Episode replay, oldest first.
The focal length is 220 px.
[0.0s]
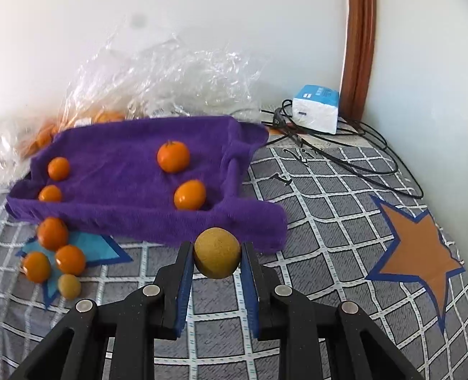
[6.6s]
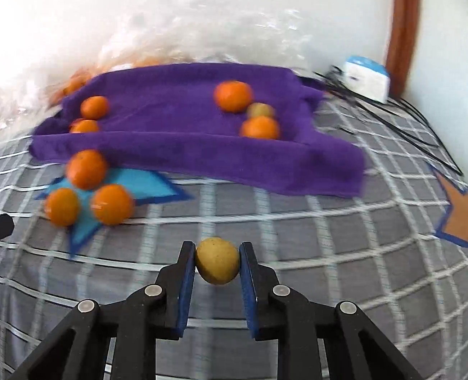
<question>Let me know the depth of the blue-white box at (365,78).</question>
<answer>Roughly 31.2 cm</answer>
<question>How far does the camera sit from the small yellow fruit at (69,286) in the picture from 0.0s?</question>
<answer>Roughly 14.4 cm</answer>
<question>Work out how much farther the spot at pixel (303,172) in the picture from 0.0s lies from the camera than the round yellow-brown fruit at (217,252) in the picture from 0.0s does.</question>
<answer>Roughly 17.9 cm</answer>
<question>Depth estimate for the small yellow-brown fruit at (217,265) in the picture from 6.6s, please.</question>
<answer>Roughly 10.3 cm</answer>
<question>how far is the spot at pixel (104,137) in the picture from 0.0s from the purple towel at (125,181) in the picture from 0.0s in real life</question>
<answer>Roughly 14.0 cm</answer>
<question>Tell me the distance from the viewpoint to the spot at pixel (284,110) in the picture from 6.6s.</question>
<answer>Roughly 25.5 cm</answer>
